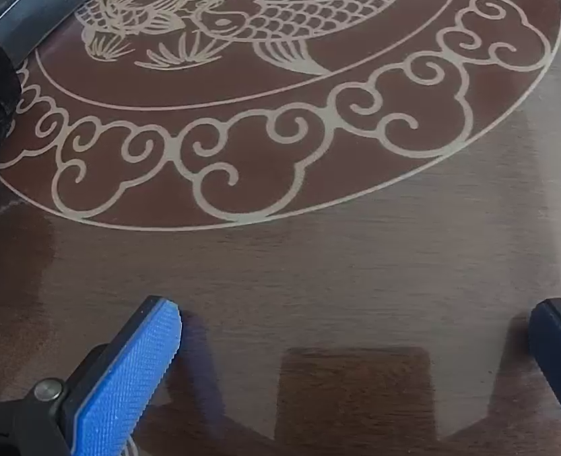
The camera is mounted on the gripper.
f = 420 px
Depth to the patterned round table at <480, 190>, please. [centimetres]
The distance from the camera to the patterned round table at <480, 190> is 12.4 cm.
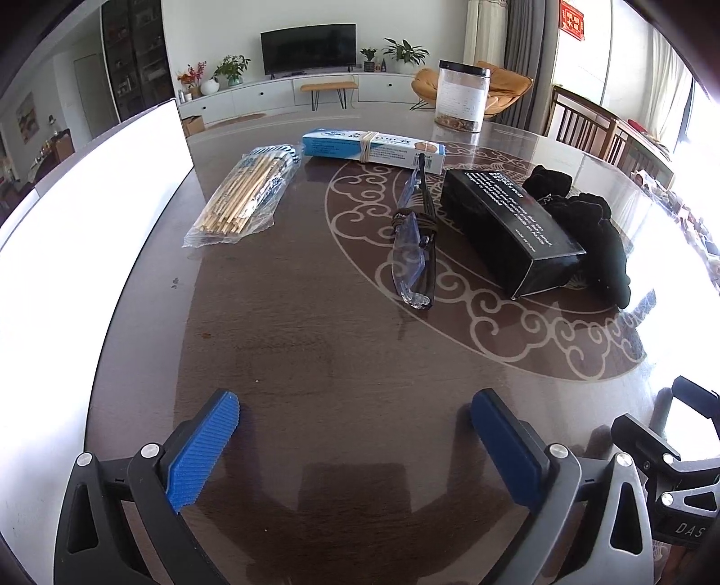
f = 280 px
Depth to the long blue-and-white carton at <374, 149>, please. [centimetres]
The distance from the camera to the long blue-and-white carton at <374, 149> is 23.3 cm.
